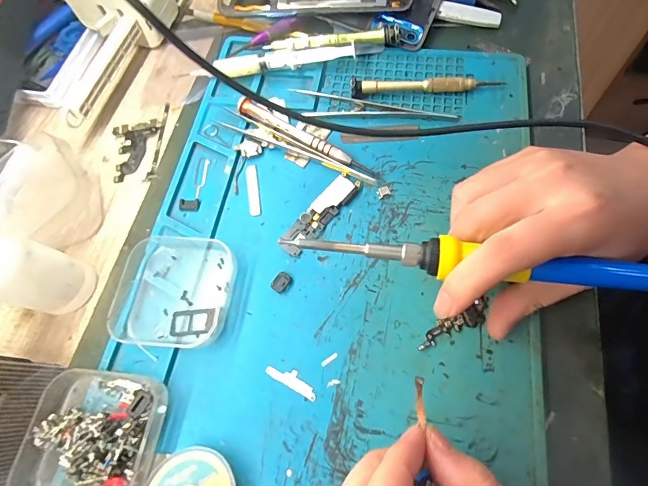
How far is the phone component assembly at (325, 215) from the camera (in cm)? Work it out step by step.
Edge pixels: (351, 179), (286, 251)
Actual span parallel to the image plane ≈ 6.4 cm
Span in the image = √((351 − 286)² + (251 − 179)²) = 97 px
Focal length ≈ 390 px
Depth = focal length × actual span ÷ span in the image = 390 × 6.4 ÷ 97 = 25.7 cm
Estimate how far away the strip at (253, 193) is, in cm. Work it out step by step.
Edge pixels: (250, 164), (256, 216)
Actual span parallel to the image plane ≈ 3.6 cm
Span in the image = √((256 − 250)² + (216 − 164)²) = 52 px
Depth = focal length × actual span ÷ span in the image = 390 × 3.6 ÷ 52 = 27.0 cm
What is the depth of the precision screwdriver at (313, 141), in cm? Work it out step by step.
Edge pixels: (238, 103), (374, 182)
Actual span parallel to the image plane ≈ 11.2 cm
Span in the image = √((374 − 238)² + (182 − 103)²) = 157 px
Depth = focal length × actual span ÷ span in the image = 390 × 11.2 ÷ 157 = 27.8 cm
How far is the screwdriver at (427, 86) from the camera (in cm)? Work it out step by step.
Edge pixels: (350, 85), (504, 83)
Actual span parallel to the image plane ≈ 11.6 cm
Span in the image = √((504 − 350)² + (85 − 83)²) = 154 px
Depth = focal length × actual span ÷ span in the image = 390 × 11.6 ÷ 154 = 29.4 cm
